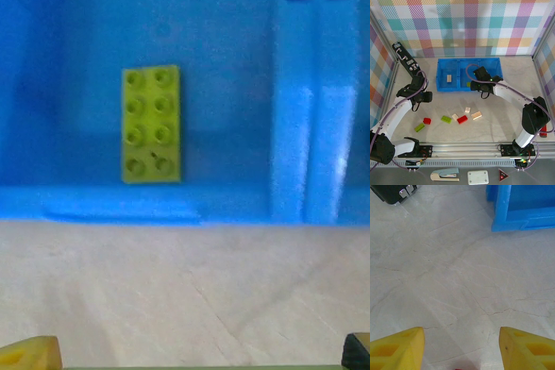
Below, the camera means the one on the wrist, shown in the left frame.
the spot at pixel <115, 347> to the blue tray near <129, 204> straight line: 0.10 m.
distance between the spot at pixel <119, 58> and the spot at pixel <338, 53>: 0.16 m.
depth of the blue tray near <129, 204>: 0.18 m.
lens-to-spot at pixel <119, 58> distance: 0.25 m.
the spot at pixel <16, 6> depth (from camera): 0.22 m.
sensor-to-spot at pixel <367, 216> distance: 0.16 m.
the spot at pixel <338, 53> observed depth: 0.11 m.
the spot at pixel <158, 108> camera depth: 0.23 m.
